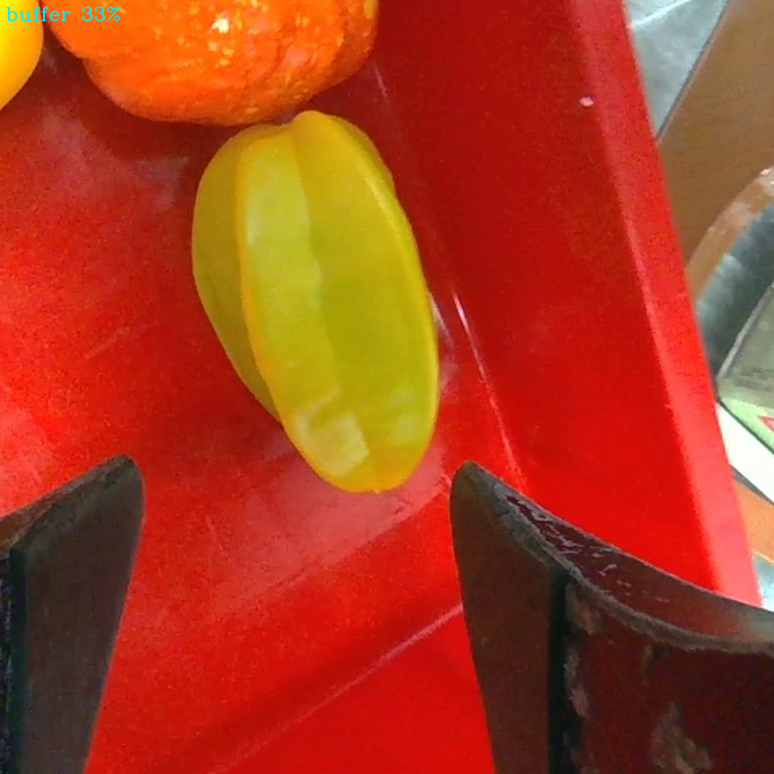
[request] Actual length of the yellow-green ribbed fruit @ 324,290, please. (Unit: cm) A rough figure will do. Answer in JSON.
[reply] {"answer_cm": 9}
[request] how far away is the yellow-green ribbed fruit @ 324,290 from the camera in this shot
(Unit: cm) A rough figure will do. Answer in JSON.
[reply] {"answer_cm": 15}
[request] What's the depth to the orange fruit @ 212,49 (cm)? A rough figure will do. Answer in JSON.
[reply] {"answer_cm": 13}
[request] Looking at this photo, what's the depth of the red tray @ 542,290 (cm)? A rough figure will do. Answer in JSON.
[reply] {"answer_cm": 18}
